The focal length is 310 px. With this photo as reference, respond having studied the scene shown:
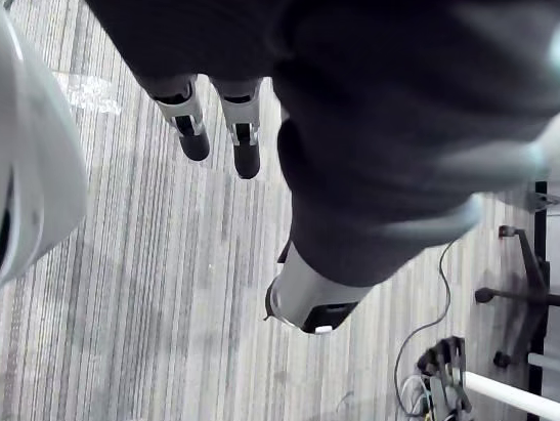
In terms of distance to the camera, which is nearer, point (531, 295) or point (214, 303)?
point (214, 303)

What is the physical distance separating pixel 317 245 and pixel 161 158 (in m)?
0.56

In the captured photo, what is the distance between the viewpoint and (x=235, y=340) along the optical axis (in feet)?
2.18

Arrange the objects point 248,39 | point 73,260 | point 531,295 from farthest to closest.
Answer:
point 531,295, point 73,260, point 248,39

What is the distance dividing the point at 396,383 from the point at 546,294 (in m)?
0.79

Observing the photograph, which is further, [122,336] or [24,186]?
[122,336]

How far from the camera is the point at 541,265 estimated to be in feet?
4.84

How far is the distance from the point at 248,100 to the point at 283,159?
0.08 m

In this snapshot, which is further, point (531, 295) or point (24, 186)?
point (531, 295)

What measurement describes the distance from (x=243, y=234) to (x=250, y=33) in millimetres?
619

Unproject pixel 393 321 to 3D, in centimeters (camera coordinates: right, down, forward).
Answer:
(35.5, 34.7, 96.3)

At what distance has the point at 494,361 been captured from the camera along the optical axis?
4.413ft

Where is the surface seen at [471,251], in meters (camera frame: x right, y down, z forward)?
(0.763, 0.165, 1.235)

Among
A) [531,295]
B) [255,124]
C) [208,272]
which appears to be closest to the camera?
[255,124]

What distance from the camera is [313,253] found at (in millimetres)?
79

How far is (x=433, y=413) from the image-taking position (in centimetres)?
101.7

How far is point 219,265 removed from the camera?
0.64 metres

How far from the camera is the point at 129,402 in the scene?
54.5cm

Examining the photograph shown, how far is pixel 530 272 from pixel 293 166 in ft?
5.49

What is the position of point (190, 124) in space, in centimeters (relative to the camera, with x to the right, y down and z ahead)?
(-4.6, -4.4, 16.2)

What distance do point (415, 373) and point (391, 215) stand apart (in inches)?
46.33

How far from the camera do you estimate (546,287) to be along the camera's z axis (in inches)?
51.79

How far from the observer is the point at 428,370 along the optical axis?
1.01m
